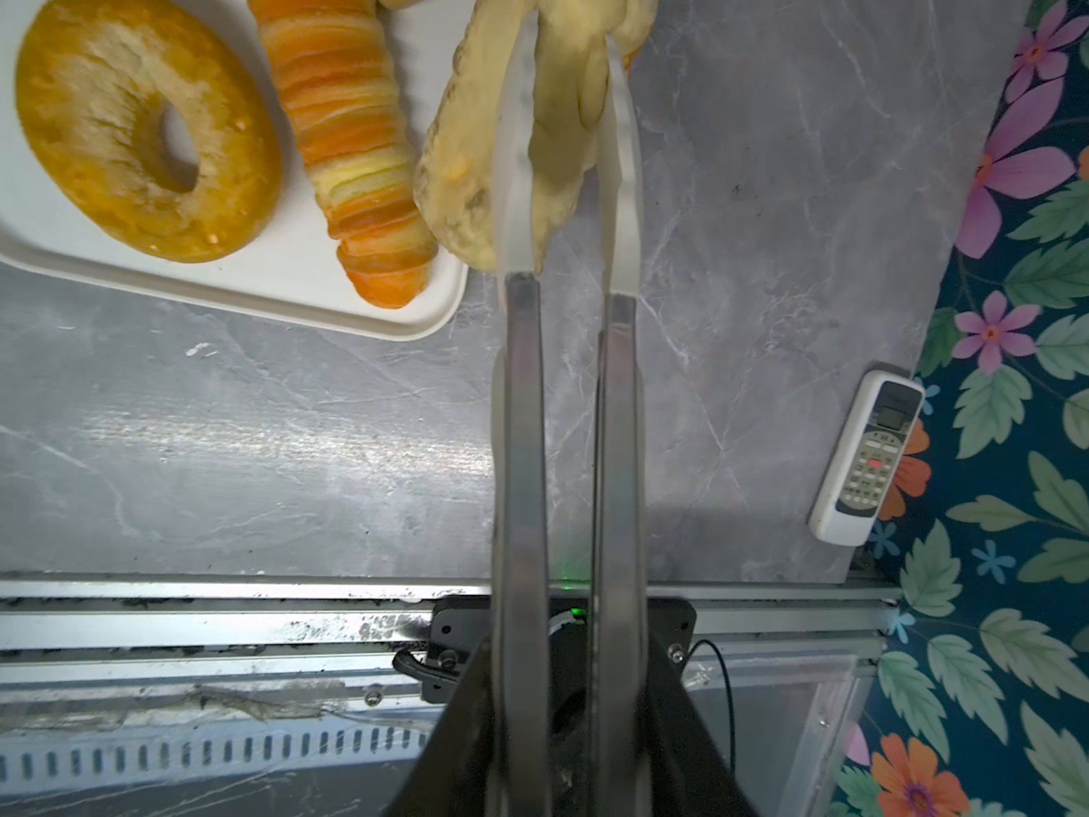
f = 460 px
Would it be accurate to say the doughnut at column 116, row 60 is farther from the camera than the remote control at column 887, row 404?
no
If the doughnut at column 116, row 60 were in the middle of the frame, which direction, right or left, would the camera turn to put the remote control at column 887, row 404 there instead?
right
In which direction, leftward or rightward from the camera, would a sideways sweep of the doughnut at column 116, row 60 bring it into contact with the remote control at column 887, row 404?
rightward
Rotate this image 180 degrees: would the doughnut at column 116, row 60 then appear higher than the remote control at column 887, row 404?
no
Scanning this photo from top to bottom, which of the doughnut at column 116, row 60 or the remote control at column 887, row 404 do you reach last?
the remote control
